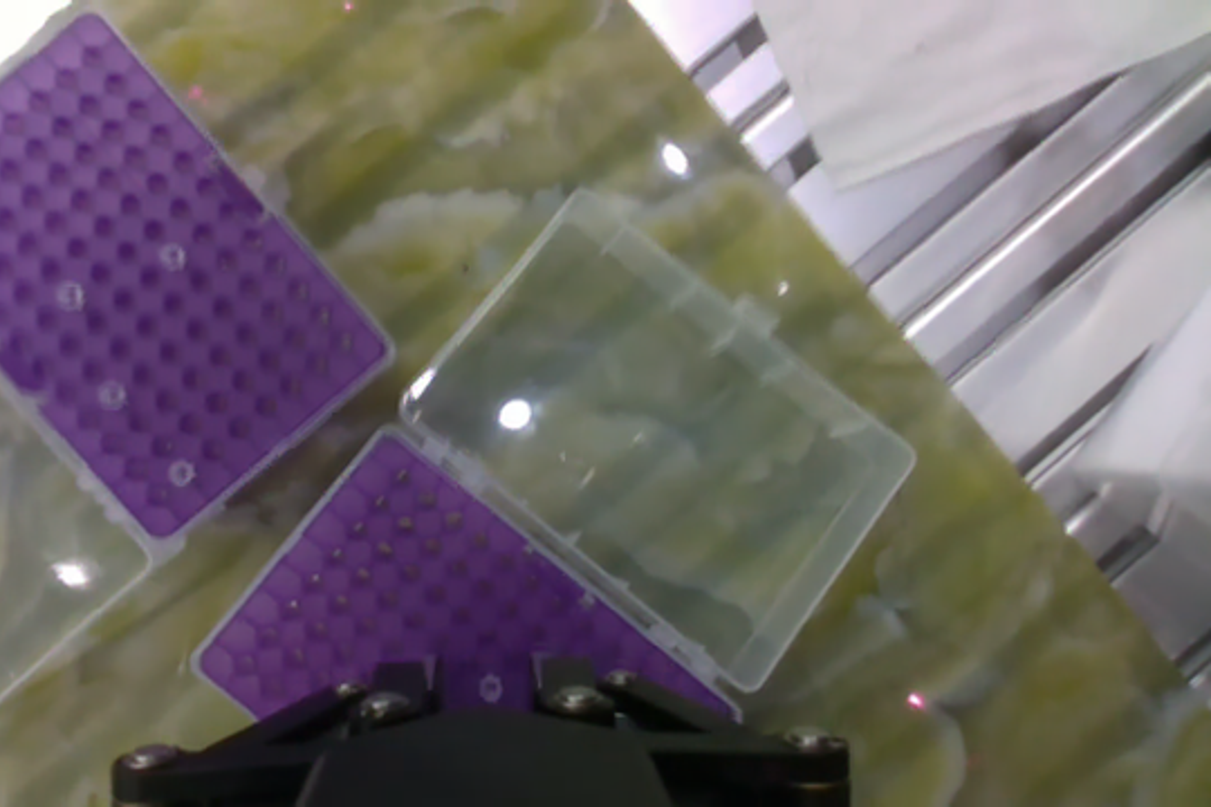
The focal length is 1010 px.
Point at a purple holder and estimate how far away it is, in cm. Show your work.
Position in the image: (158, 312)
Edges: (9, 381), (241, 180)
Size in pixels = √((241 - 9)² + (381 - 180)²) = 307 px
True size ≈ 7.9 cm
Distance from the camera = focal length × true size / size in pixels = 1010 × 7.9 / 307 = 26.0 cm
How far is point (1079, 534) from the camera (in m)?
0.321
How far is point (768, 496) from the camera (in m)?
0.315
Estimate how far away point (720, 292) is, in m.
0.316
